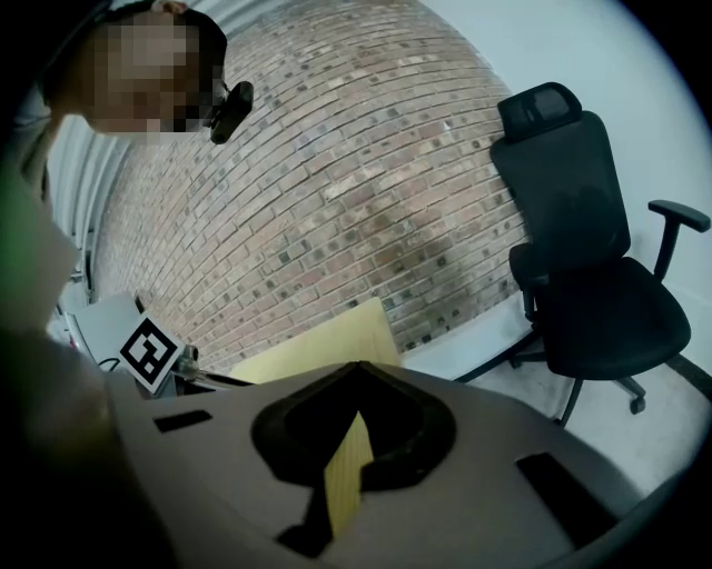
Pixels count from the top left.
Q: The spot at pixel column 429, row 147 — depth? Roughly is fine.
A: Approximately 496 mm
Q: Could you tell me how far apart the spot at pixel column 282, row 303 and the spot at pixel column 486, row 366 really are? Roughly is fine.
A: Approximately 1009 mm
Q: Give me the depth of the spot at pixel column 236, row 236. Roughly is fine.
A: Approximately 600 mm
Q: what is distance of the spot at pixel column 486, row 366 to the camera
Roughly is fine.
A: Approximately 648 mm
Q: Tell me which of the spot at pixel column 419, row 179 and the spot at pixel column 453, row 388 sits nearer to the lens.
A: The spot at pixel column 453, row 388
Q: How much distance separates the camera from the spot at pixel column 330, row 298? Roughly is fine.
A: Approximately 662 mm
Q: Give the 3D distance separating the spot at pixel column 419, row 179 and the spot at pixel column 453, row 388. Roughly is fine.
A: Approximately 644 mm
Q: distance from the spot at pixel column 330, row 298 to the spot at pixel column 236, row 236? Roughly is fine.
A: Approximately 478 mm
